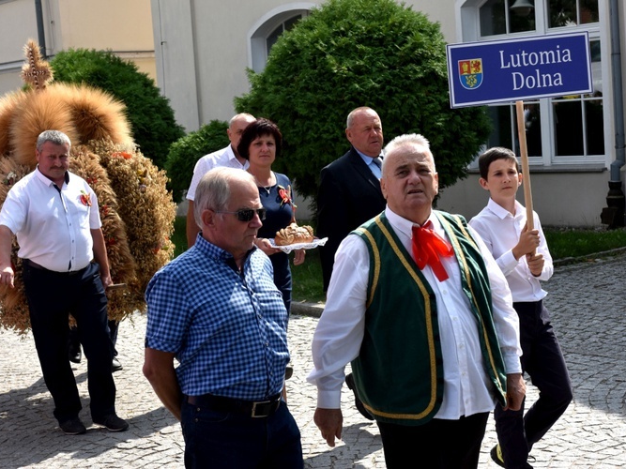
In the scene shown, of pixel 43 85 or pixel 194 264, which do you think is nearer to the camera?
pixel 194 264

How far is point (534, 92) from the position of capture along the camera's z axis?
5.84m

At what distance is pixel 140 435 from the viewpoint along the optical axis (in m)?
6.89

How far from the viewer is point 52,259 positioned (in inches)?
277

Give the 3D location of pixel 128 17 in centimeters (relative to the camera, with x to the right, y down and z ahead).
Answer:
(-465, -547, 2733)

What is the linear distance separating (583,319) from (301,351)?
254cm

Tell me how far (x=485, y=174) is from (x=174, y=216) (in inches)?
143

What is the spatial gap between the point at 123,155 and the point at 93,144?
0.24 metres

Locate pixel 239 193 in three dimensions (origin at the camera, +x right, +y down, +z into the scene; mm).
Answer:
(-267, -149, 3964)

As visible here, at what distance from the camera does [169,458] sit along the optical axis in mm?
6317

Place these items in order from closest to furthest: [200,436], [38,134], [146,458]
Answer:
[200,436], [146,458], [38,134]

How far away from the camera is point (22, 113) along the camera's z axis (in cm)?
793

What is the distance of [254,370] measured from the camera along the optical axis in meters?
3.94

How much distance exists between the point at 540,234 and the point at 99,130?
3999 millimetres

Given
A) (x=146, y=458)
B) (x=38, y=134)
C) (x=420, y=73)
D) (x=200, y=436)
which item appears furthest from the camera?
(x=420, y=73)

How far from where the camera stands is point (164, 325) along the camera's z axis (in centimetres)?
388

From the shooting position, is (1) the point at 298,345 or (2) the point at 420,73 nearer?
(1) the point at 298,345

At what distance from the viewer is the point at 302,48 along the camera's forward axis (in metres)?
13.8

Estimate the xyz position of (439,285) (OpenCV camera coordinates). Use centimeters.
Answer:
(46, 19, 393)

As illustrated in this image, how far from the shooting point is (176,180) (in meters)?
16.8

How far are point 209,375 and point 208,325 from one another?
18cm

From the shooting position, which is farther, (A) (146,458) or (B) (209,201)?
(A) (146,458)

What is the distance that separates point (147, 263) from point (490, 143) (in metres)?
10.3
